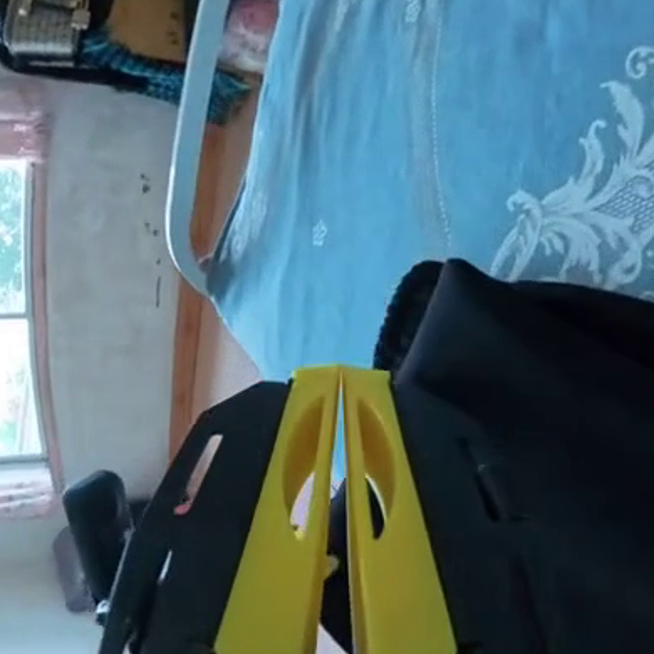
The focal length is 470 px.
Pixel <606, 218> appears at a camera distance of 295 millimetres.
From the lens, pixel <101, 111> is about 3228 millimetres away.
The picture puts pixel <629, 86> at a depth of 271 millimetres.
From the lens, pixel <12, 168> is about 3225 millimetres away.
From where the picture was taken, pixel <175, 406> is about 4671 millimetres away.
